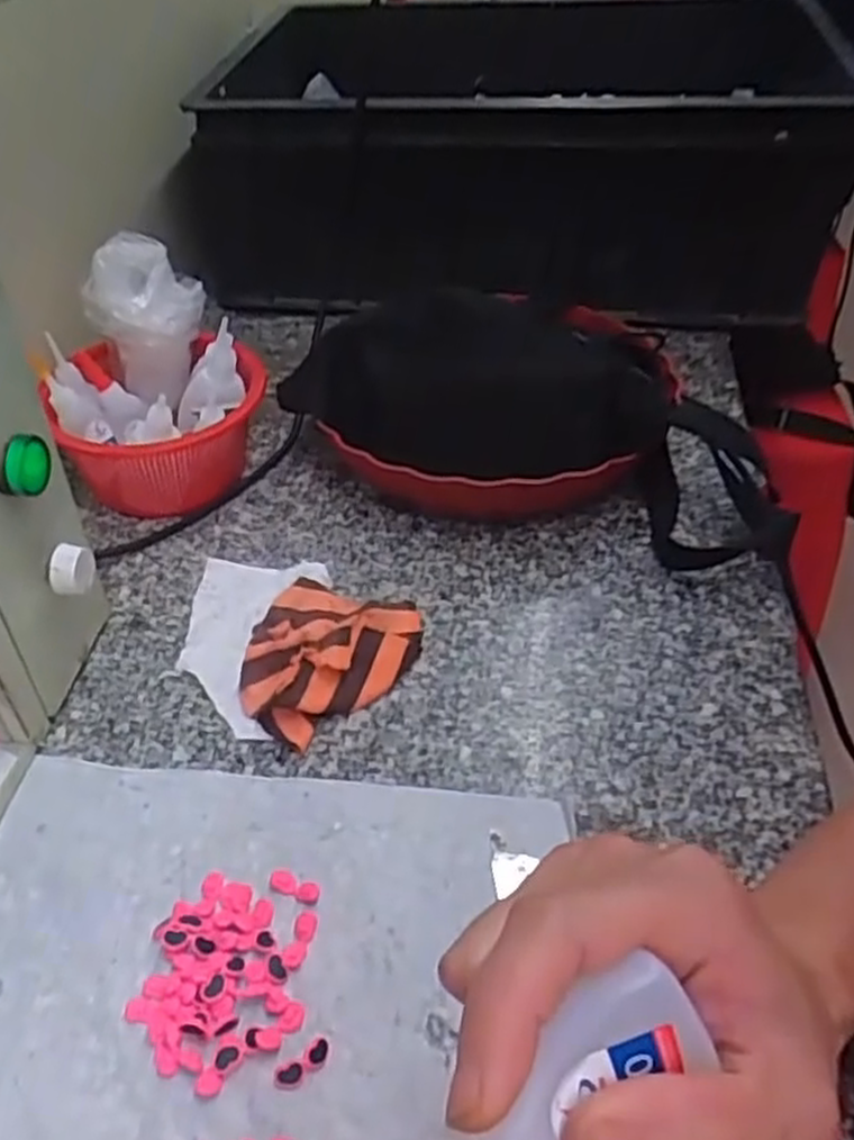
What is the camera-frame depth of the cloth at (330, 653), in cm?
49.2
